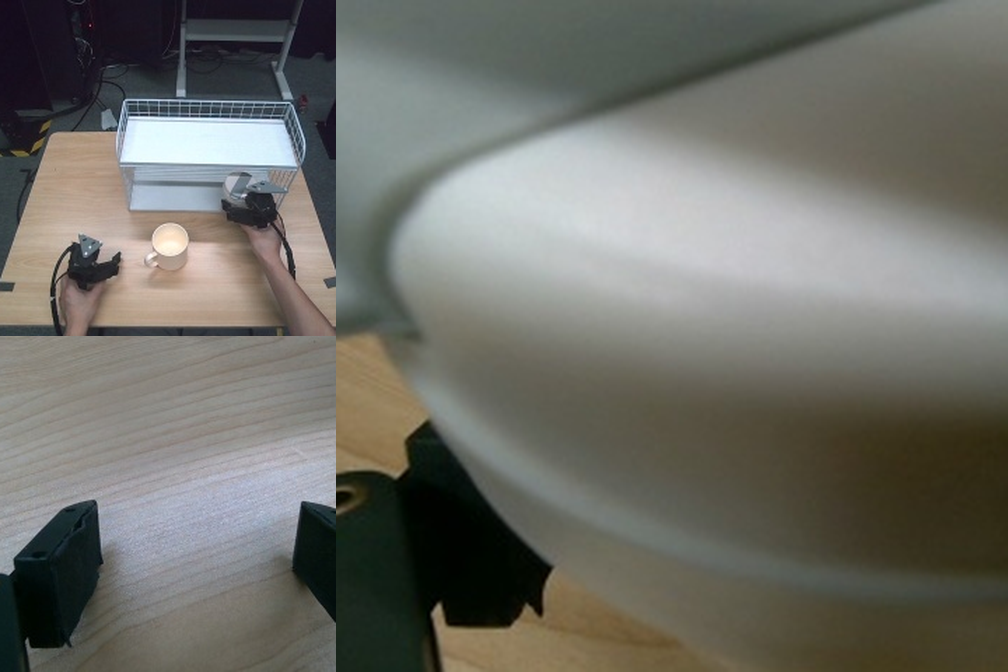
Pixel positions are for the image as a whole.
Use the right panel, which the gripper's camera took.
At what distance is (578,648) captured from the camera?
0.475 ft

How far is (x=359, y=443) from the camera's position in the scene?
7.58 inches

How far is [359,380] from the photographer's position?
0.680 feet

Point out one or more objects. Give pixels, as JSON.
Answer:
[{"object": "pale bowl-like dish", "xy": [863, 351]}]

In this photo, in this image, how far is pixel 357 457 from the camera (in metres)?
0.19
